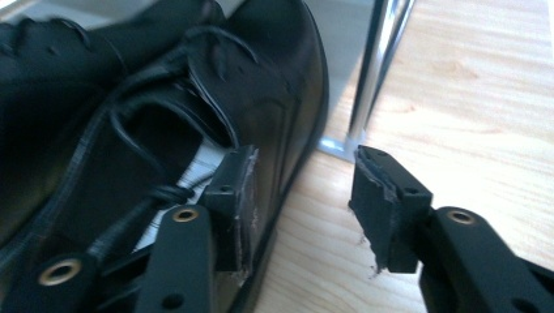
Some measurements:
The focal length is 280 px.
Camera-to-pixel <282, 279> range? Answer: ~174 millimeters.
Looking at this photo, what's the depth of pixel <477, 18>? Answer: ~308 millimeters.
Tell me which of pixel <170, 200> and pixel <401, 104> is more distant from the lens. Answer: Pixel <401, 104>.
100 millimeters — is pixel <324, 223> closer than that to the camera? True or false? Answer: False.
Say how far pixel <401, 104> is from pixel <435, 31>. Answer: ~119 millimeters.
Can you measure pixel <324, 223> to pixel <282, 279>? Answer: ~46 millimeters.
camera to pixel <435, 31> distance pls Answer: ~299 millimeters.
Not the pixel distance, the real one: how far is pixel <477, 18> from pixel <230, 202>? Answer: ~367 millimeters.
